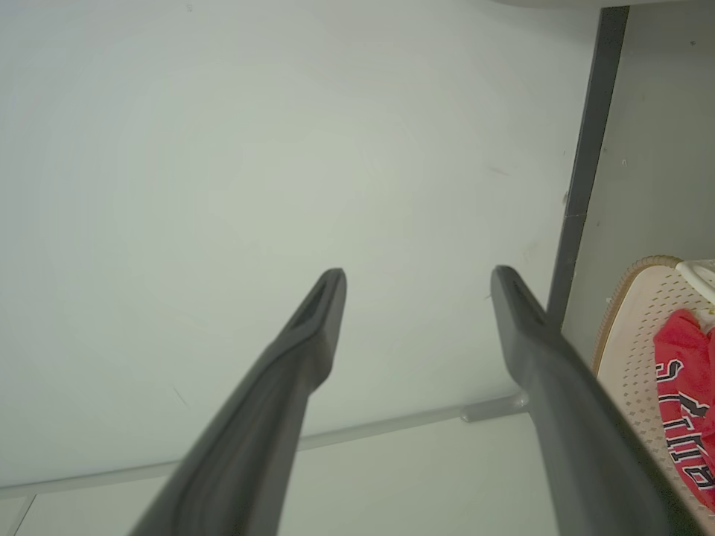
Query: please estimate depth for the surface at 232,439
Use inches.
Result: 2.6
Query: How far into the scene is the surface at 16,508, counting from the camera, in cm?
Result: 81.4
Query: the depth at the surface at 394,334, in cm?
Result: 75.0
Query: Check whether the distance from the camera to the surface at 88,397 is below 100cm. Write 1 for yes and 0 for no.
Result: 1
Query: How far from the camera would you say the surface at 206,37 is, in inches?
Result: 17.2
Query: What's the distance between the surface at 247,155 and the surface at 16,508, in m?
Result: 0.923
